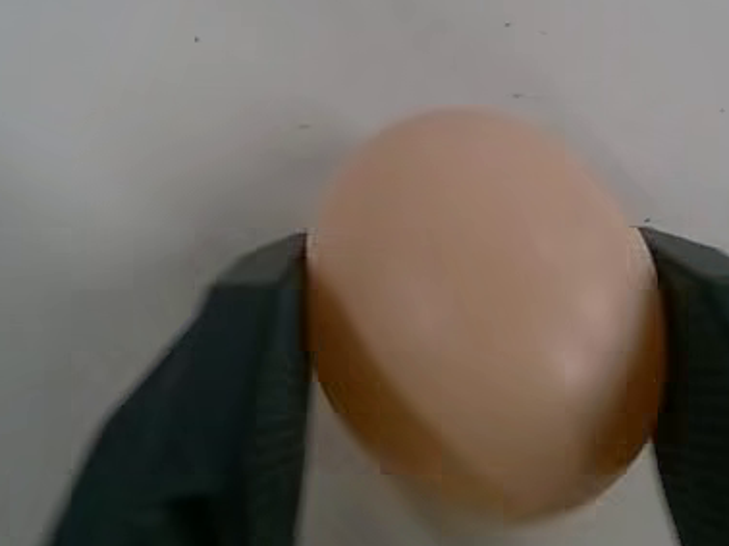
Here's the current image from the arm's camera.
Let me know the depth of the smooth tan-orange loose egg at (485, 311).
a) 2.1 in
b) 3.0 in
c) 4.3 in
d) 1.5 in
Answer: b)
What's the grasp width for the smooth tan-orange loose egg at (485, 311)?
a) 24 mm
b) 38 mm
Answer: b)
